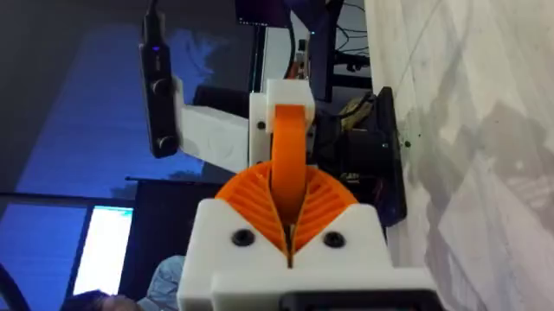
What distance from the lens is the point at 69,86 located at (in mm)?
2428

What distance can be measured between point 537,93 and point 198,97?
0.308m

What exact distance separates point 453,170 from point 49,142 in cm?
272.2

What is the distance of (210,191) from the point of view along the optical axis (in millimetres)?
2006

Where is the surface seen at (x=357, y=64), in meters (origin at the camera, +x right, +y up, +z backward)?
(0.255, 0.288, -1.050)

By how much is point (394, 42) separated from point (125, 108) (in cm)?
237.7

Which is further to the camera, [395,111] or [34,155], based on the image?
[34,155]

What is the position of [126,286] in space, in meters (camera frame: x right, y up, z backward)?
(-0.855, -0.755, -1.756)

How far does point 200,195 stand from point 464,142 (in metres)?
1.849

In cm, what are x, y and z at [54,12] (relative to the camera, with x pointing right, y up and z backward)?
(-185.4, 114.1, -259.5)

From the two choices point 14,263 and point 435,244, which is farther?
point 14,263

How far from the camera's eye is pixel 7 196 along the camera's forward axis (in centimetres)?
218.0

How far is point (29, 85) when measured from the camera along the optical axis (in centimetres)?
240.5

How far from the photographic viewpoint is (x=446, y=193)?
31.6 centimetres

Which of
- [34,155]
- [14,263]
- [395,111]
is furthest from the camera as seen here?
[34,155]

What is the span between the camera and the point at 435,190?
335 mm

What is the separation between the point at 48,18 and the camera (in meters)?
2.575

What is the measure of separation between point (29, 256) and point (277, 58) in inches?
84.22

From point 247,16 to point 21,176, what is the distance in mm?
1930

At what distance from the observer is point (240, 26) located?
2.558m

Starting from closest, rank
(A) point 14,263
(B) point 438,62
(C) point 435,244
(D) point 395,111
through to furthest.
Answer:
1. (C) point 435,244
2. (B) point 438,62
3. (D) point 395,111
4. (A) point 14,263

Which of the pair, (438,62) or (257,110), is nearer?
(257,110)

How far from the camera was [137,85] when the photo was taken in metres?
2.481
